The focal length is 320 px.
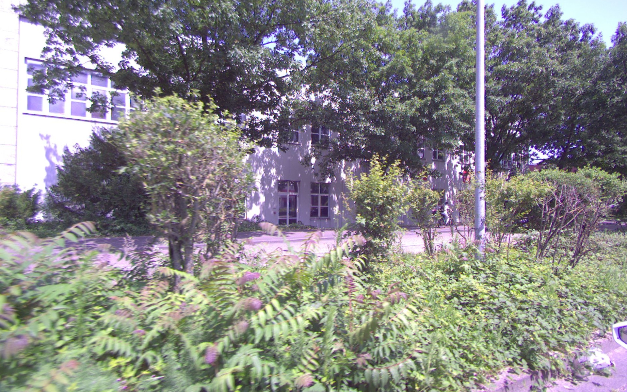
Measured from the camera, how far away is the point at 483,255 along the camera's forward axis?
5094mm

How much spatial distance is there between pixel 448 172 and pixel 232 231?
1427 inches

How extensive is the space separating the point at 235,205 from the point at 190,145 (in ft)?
3.84

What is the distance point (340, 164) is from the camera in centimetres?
2889

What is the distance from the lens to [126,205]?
45.5 feet

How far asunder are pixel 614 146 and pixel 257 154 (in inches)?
1357

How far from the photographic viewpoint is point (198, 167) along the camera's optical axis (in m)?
2.71

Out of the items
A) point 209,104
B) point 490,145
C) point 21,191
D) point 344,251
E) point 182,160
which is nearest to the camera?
point 182,160

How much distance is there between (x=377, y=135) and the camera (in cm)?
1753

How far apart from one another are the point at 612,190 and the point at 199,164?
1220 cm

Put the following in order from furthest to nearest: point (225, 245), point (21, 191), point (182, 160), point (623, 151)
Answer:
point (623, 151)
point (21, 191)
point (225, 245)
point (182, 160)

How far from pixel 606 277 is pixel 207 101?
17.4ft

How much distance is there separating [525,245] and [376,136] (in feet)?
35.1

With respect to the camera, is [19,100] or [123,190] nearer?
[123,190]

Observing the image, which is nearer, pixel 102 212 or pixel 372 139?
pixel 102 212

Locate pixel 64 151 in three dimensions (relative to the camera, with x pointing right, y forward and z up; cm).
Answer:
(-1276, 1633, 231)

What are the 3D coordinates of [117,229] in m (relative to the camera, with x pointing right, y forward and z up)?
(-8.43, 13.66, -1.26)

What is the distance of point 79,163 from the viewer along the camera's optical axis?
615 inches

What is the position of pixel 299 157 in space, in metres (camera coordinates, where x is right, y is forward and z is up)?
(-1.32, 26.76, 3.27)

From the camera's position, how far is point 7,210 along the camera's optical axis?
43.9 ft

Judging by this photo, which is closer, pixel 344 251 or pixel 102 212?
pixel 344 251

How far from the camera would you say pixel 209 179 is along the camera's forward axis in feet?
9.11

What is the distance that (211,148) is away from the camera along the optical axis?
2722mm
